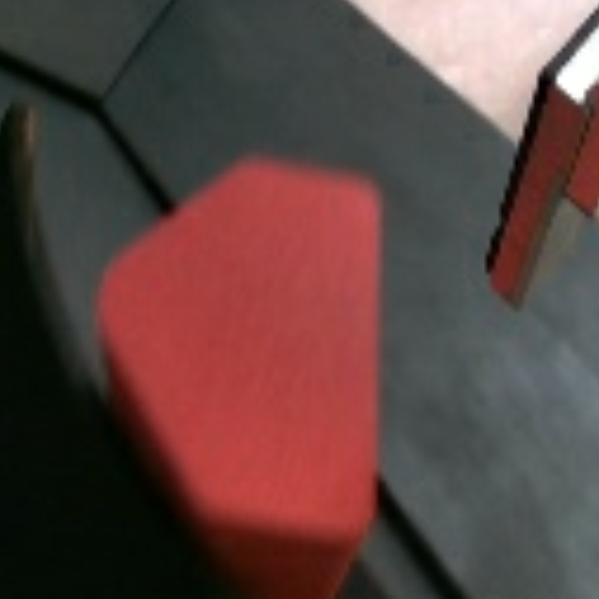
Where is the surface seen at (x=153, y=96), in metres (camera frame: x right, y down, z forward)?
(-0.099, -0.103, 0.493)

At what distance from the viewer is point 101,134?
47.5 centimetres

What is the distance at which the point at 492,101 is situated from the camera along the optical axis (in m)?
0.590

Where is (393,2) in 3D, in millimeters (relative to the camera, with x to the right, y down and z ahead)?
(85, -200, 647)

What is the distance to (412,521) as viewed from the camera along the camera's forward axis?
1.116 feet

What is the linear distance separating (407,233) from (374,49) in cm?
13.4

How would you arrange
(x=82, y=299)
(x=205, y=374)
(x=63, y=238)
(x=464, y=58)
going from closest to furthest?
(x=205, y=374) < (x=82, y=299) < (x=63, y=238) < (x=464, y=58)

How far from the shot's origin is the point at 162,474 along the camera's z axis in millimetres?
121

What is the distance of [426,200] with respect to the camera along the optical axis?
44.1 centimetres

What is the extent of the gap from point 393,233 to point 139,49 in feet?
0.722

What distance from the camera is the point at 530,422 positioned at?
1.202ft

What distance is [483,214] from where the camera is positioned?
0.435 m

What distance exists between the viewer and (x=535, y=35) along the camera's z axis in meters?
0.583

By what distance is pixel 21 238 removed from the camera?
15.5cm

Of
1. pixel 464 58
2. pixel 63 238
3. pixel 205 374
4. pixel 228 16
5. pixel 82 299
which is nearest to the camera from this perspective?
pixel 205 374

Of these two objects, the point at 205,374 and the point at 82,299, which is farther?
the point at 82,299

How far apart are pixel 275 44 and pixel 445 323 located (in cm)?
21.2

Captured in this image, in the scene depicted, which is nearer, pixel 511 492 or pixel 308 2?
pixel 511 492

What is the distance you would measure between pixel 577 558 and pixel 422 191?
0.182m

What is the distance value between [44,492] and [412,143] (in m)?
0.359

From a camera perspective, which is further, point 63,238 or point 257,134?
point 257,134

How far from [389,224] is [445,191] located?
4.1cm

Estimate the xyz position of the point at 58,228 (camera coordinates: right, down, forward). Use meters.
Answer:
(-0.109, -0.024, 0.335)
